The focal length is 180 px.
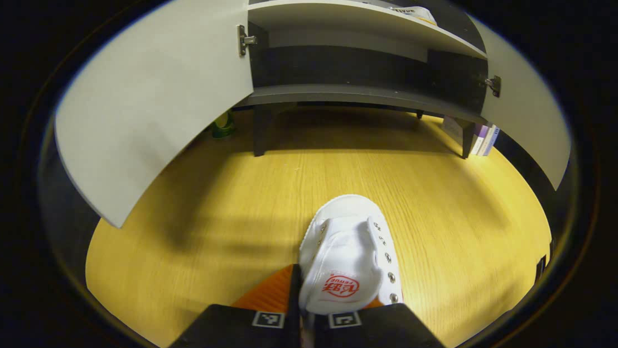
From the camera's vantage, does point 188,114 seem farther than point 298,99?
No

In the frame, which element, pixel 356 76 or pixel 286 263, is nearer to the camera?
pixel 286 263

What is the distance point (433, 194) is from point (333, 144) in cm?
21.0

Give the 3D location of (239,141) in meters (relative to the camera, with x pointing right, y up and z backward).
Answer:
(-0.152, 0.082, -0.367)

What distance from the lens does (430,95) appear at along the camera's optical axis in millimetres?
295

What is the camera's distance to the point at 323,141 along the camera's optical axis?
13.86 inches

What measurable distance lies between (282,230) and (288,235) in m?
0.010

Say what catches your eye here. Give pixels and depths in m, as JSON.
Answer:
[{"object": "white canvas shoe", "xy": [348, 254], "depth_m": 0.116}, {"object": "shoe cabinet", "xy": [362, 92], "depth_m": 0.234}]

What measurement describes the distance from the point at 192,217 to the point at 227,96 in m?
0.189

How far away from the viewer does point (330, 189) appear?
0.813 ft

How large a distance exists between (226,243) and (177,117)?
0.164 metres

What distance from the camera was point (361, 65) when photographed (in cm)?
39.3

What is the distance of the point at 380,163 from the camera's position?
29.1cm

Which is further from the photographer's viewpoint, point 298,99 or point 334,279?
point 298,99

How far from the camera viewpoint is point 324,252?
0.118m

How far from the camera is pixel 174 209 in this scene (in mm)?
218

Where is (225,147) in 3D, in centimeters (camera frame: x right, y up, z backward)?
(-17.9, 6.6, -34.9)

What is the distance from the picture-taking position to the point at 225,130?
362 mm
